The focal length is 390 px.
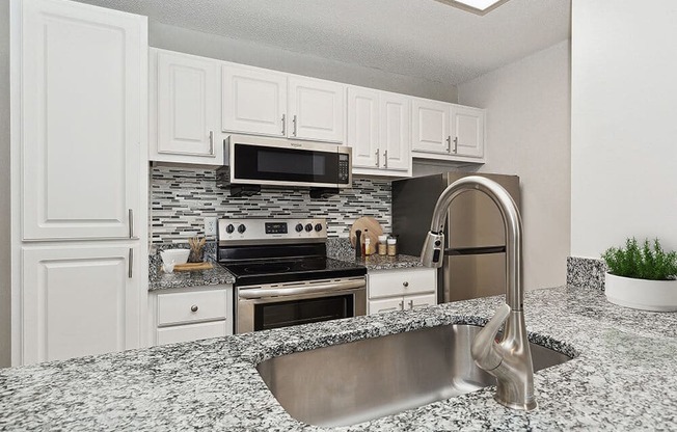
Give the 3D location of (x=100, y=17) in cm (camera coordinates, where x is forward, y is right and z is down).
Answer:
(187, -115, -96)

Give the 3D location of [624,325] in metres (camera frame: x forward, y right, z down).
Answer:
(1.03, 0.76, 0.29)

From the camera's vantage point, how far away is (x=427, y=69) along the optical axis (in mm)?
3312

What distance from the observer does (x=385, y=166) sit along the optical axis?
2.97 metres

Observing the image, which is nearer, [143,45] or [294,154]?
[143,45]

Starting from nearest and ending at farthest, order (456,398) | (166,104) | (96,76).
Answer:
(456,398), (96,76), (166,104)

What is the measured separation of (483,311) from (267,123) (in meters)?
1.88

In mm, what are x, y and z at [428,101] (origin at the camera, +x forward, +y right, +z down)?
(3139, 729, -931)

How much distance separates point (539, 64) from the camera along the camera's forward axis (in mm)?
2990

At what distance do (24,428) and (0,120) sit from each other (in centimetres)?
229

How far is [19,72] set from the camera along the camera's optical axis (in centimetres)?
174

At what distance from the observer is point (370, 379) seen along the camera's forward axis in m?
1.00

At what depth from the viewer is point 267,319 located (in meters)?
2.19

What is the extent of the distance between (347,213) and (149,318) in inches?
68.2

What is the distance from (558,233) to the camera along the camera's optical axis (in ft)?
9.36

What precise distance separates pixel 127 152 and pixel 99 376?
1.50 m

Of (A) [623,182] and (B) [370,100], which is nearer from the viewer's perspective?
(A) [623,182]

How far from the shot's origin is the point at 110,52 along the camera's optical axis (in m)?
1.89

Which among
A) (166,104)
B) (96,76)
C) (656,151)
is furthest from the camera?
(166,104)

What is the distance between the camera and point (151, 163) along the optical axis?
94.1 inches

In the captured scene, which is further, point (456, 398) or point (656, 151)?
point (656, 151)

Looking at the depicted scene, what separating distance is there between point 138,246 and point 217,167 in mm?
813

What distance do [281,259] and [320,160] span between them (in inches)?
31.1
